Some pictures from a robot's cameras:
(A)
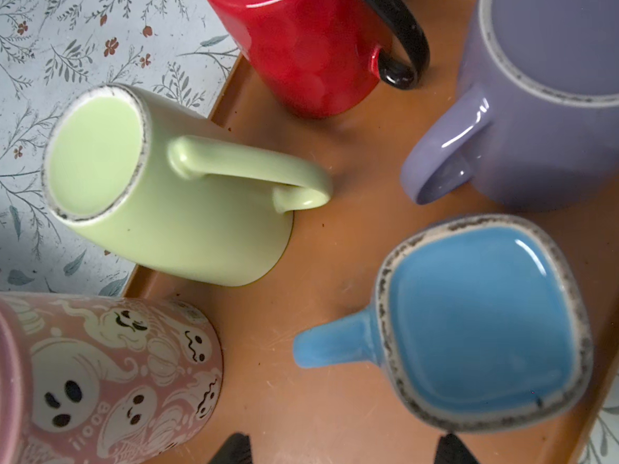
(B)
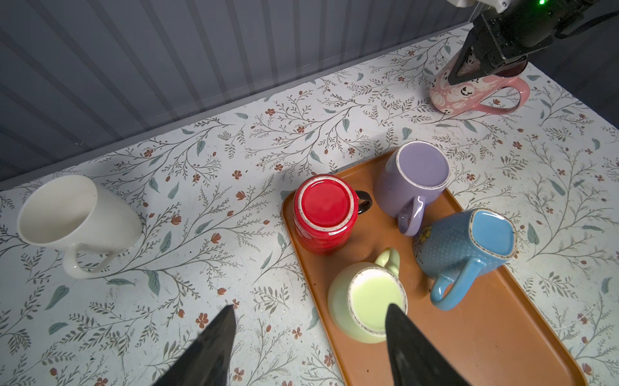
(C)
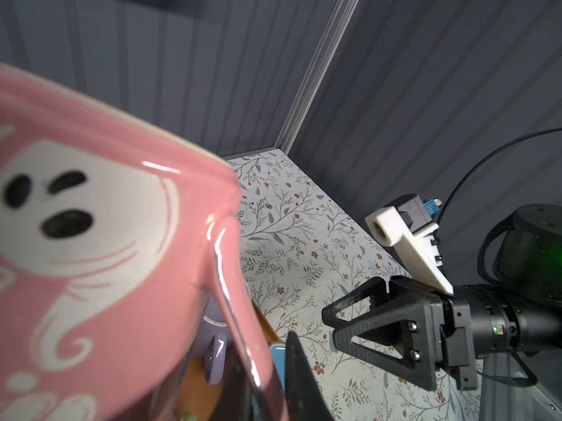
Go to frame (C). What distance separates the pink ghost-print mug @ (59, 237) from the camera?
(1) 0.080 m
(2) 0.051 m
(2) 0.051 m
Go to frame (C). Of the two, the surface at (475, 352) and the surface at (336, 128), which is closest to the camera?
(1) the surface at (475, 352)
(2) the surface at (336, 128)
(1) the surface at (475, 352)
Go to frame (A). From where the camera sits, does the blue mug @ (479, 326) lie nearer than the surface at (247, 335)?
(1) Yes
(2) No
(1) Yes
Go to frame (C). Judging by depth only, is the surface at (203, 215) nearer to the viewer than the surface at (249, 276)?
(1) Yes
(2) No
(1) Yes
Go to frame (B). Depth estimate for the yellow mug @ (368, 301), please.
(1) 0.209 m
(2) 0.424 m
(1) 0.209 m
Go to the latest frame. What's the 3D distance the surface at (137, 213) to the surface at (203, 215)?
0.016 m
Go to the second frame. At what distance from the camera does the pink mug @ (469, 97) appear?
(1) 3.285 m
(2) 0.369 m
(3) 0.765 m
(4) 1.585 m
(2) 0.369 m
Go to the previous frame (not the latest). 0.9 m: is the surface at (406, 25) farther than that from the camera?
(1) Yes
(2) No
(2) No
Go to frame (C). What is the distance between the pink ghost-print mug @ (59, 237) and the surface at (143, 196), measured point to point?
0.020 m
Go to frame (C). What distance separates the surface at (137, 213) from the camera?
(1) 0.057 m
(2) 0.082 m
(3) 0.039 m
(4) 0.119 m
(1) 0.057 m
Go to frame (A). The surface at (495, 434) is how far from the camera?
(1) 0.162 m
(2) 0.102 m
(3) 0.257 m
(1) 0.162 m
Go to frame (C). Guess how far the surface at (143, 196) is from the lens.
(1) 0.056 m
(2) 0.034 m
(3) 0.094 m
(1) 0.056 m
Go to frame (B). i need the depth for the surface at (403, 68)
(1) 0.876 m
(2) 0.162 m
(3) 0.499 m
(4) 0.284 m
(3) 0.499 m
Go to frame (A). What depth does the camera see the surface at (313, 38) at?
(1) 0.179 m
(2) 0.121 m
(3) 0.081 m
(1) 0.179 m
